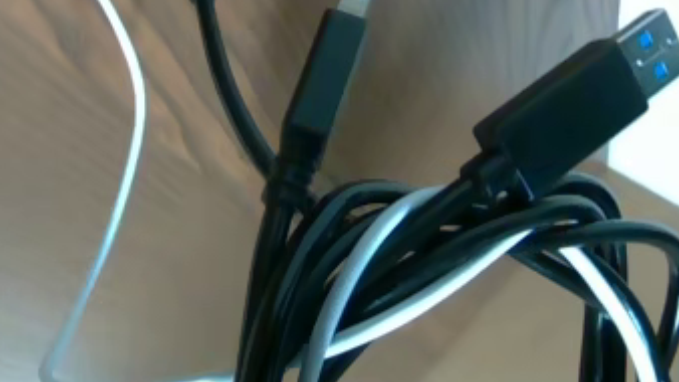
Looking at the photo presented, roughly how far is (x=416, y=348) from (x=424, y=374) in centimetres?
11.8

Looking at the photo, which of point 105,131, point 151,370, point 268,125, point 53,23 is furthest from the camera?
point 151,370

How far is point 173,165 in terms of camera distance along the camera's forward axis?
313 millimetres

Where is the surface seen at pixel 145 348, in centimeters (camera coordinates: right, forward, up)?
(-11.8, 38.5, -9.6)

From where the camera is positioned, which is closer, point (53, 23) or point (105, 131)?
point (53, 23)

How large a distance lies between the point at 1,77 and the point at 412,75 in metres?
0.267

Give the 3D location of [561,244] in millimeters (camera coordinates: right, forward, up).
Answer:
(36, 114, -9)

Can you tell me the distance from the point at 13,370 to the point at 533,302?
704 mm

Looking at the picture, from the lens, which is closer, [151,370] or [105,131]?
[105,131]

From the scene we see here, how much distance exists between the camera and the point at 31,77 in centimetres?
23.1

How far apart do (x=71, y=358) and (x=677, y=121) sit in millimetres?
660

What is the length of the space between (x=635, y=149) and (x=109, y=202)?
28.07 inches

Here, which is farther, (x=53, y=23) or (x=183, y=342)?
(x=183, y=342)

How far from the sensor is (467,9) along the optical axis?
0.428 metres

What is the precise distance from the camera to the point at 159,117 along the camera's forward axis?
0.289 m

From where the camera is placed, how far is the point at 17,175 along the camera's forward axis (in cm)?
24.9

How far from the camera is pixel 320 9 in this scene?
327 mm

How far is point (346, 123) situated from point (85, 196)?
0.174 meters

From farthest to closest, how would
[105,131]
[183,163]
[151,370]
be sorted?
1. [151,370]
2. [183,163]
3. [105,131]

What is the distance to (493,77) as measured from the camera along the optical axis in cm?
51.3

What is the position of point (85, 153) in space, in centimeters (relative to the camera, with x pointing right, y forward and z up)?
(-10.9, 26.9, 1.6)

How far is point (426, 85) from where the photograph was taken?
0.448m

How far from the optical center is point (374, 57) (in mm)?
384
